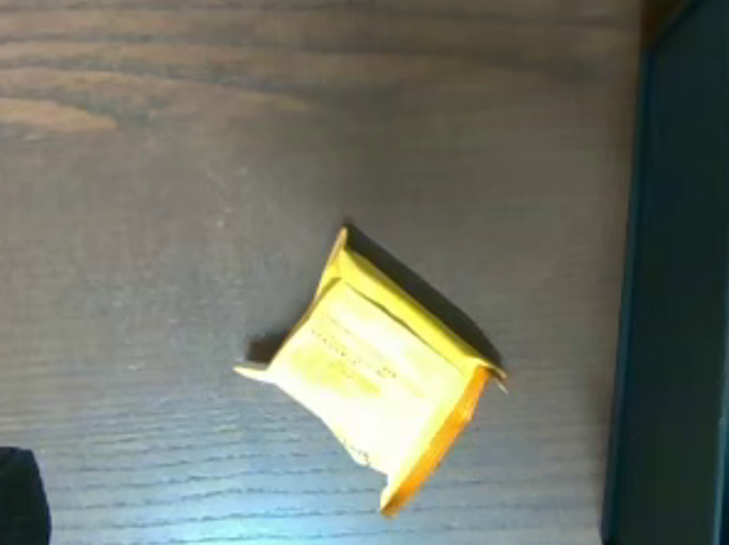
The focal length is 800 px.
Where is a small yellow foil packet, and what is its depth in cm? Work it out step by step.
Location: (369, 362)
Edges: (302, 317), (449, 448)
Size in pixels = sqrt((449 - 302)^2 + (448 - 317)^2) = 197 px
Actual size: about 6.3 cm
Depth = focal length * actual size / size in pixels = 800 * 6.3 / 197 = 25.6 cm
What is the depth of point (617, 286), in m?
0.286
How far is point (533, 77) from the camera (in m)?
0.297
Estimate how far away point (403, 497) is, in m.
0.253
